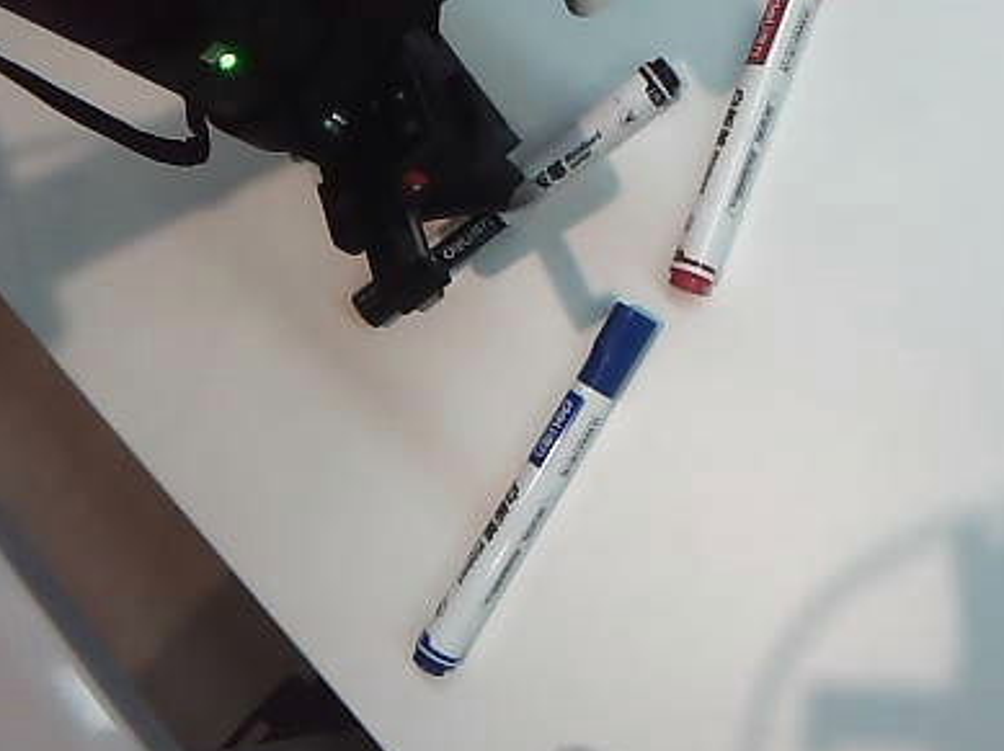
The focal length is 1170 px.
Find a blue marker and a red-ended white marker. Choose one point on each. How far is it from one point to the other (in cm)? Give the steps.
Blue marker: pixel (628, 329), depth ≈ 40.2 cm
Red-ended white marker: pixel (760, 94), depth ≈ 40.2 cm
Gap across the image ≈ 9.2 cm
Depth gap = 40.2 - 40.2 = 0.0 cm
Straight-line distance = √(gap across the image² + depth gap²) = √(9.2² + 0.0²) = 9.2 cm
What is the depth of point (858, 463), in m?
0.387
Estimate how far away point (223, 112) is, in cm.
31.3
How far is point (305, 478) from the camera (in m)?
0.442
